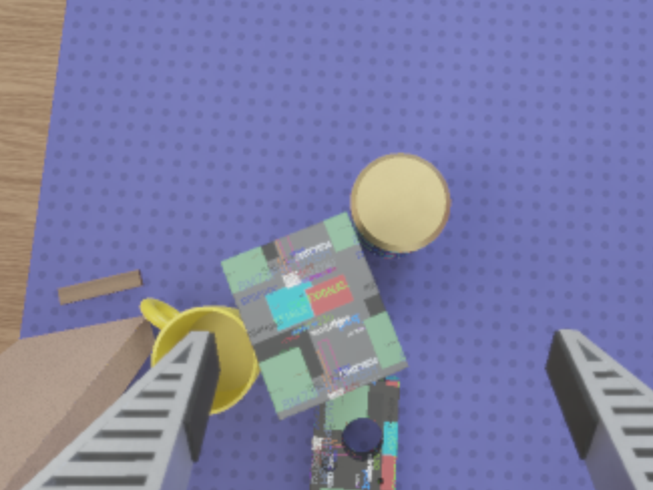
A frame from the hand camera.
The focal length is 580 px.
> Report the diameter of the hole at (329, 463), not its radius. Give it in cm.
1.2
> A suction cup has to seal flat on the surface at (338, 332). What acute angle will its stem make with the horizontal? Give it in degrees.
90
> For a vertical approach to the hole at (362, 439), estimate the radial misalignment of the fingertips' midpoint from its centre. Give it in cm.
10.5
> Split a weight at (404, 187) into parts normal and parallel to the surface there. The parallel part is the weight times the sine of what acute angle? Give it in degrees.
0
